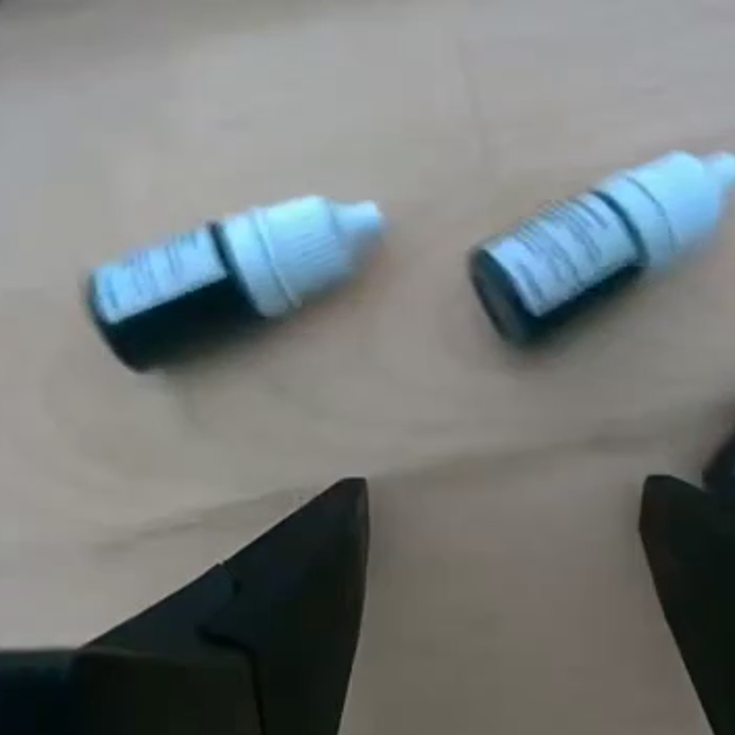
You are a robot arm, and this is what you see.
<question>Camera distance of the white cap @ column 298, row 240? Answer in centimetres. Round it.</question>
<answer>11 centimetres.</answer>
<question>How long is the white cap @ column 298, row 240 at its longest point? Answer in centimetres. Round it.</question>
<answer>3 centimetres.</answer>
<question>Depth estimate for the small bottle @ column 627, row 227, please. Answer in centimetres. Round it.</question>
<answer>11 centimetres.</answer>
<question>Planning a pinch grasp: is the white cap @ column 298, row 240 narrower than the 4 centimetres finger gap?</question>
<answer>Yes.</answer>
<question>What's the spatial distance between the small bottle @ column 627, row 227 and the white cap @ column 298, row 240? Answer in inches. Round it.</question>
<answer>2 inches.</answer>
